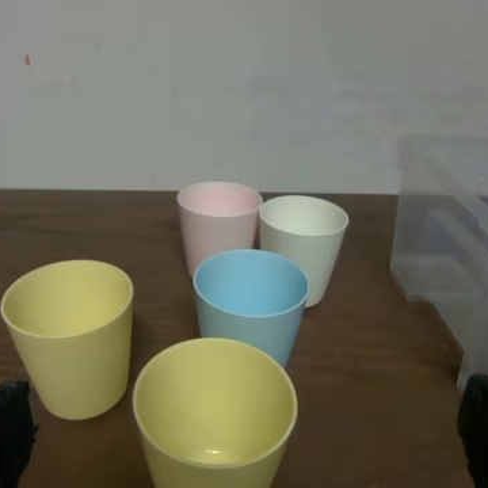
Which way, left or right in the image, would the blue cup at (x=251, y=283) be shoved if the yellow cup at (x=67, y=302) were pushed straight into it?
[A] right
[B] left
A
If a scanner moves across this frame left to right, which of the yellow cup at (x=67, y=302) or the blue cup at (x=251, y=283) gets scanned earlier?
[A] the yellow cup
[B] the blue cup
A
